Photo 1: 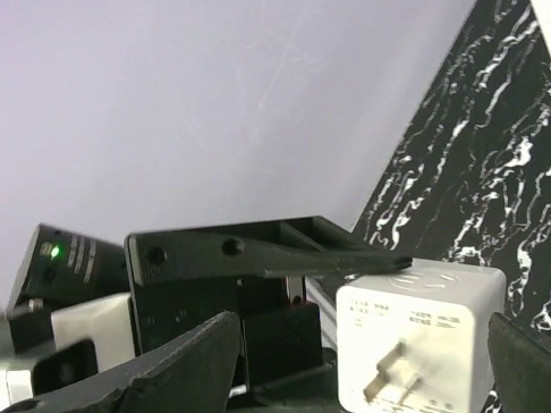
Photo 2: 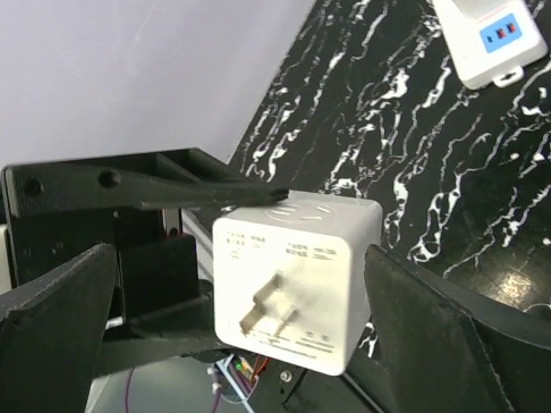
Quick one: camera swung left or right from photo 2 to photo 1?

left

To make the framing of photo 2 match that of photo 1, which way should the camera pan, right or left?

left

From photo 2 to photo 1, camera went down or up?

up

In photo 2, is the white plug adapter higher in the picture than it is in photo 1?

yes

